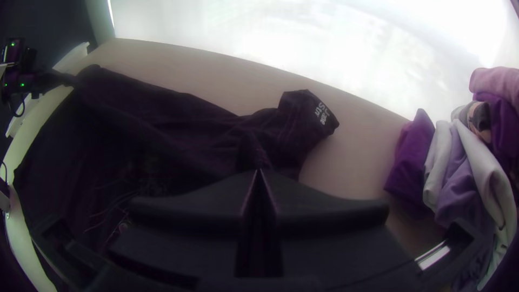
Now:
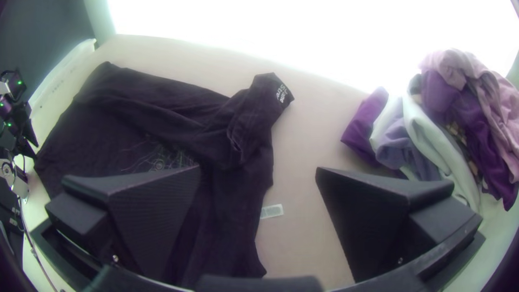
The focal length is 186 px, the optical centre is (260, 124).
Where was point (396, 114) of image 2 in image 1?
[455, 154]
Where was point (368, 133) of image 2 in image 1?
[421, 180]
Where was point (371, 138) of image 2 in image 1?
[427, 188]
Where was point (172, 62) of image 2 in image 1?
[168, 69]
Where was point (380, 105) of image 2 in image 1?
[427, 138]
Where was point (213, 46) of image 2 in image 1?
[220, 52]
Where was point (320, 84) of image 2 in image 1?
[354, 107]
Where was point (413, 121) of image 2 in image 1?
[492, 175]
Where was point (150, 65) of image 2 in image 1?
[142, 72]
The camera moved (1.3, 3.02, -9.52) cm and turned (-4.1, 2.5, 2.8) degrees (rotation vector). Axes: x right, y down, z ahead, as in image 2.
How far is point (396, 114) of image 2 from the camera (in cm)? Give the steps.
Match in image 1: (455, 154)
Lens distortion: too large to triangulate
Estimated depth ≈ 22.1 cm
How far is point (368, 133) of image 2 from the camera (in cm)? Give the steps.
Match in image 1: (421, 180)
Lens distortion: too large to triangulate
Estimated depth ≈ 25.8 cm
